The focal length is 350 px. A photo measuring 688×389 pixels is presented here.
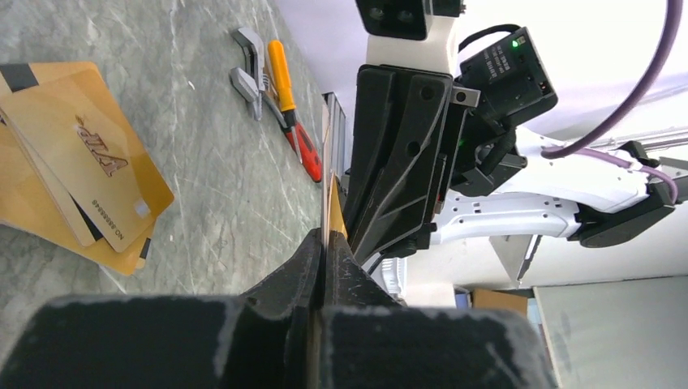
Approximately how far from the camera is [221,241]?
0.962 ft

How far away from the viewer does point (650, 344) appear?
86.32 inches

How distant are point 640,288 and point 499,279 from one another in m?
0.950

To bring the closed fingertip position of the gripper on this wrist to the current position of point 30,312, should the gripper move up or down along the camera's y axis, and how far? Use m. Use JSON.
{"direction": "down", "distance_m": 0.035}

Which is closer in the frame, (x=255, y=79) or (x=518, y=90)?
(x=518, y=90)

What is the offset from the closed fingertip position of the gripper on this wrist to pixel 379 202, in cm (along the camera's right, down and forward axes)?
(2.7, -1.4, 5.1)

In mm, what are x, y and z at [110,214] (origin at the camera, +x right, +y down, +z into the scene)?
(-121, 9, 181)

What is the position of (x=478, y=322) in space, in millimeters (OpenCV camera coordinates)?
(13, 12, 32)

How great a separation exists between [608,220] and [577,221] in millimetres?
33

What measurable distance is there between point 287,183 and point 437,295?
7.584ft

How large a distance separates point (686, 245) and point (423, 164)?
2.405 metres

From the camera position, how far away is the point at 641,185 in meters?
0.403

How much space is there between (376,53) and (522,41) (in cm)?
11.4

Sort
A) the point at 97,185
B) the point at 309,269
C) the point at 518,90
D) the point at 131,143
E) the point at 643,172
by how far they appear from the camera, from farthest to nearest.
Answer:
1. the point at 643,172
2. the point at 518,90
3. the point at 131,143
4. the point at 97,185
5. the point at 309,269

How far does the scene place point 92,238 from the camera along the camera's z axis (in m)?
0.171

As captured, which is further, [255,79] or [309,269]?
[255,79]

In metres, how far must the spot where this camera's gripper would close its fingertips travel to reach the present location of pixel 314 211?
0.356

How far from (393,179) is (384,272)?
0.669 metres

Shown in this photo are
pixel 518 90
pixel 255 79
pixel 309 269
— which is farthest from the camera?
pixel 255 79

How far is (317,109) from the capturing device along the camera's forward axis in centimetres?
58.5

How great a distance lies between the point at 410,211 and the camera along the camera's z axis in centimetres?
23.6

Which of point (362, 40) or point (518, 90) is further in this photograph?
point (362, 40)

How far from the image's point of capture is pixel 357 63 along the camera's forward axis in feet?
2.051

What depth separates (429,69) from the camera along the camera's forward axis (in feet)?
0.700

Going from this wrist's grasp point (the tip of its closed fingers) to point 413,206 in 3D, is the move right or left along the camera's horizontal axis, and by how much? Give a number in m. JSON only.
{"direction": "right", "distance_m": 0.053}

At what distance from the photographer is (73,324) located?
0.105ft

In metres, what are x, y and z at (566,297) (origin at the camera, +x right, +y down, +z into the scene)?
(1.576, 0.714, 2.444)
